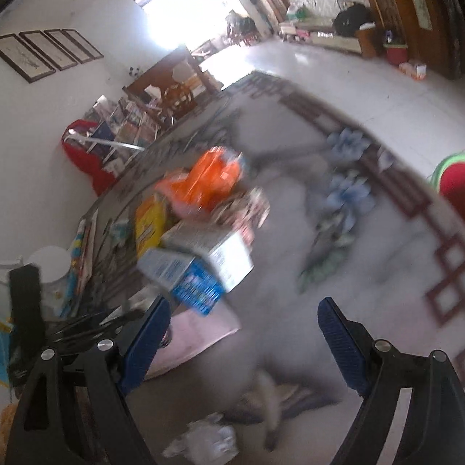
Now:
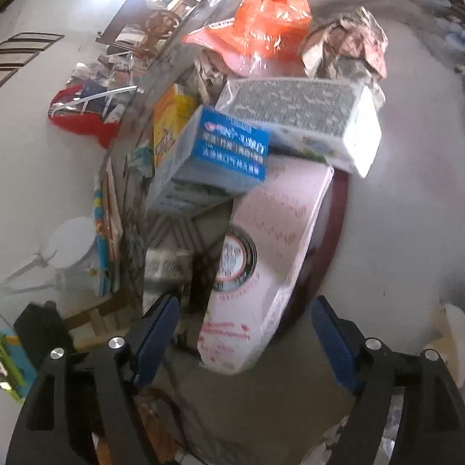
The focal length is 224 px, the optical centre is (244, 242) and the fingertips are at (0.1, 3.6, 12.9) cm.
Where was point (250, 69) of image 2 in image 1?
[188, 212]
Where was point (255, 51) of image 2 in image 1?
[193, 201]
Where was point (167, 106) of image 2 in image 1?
[148, 208]
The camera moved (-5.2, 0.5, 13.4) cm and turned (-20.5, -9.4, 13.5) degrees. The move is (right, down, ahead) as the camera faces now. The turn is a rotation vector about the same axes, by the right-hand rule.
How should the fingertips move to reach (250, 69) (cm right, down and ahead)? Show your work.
Match in image 1: (188, 212)
Lens distortion: too large to triangulate
Depth ≈ 13.8 cm
Right of the camera ≈ 0.5 cm
Down from the camera ≈ -13.7 cm
From the fingertips = (right, down, depth) - fingertips = (0.5, -13.7, 13.8) - (0.1, 3.6, 12.9) = (0.4, -17.3, 0.9) cm
Between the fingers? no
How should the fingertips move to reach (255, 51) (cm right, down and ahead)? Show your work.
Match in image 1: (193, 201)
Lens distortion: too large to triangulate
Depth ≈ 12.6 cm
Right of the camera ≈ 0.9 cm
Down from the camera ≈ -15.0 cm
From the fingertips = (right, down, depth) - fingertips = (0.9, -15.0, 12.6) - (0.1, 3.6, 12.9) = (0.8, -18.6, -0.3) cm
Between the fingers? no
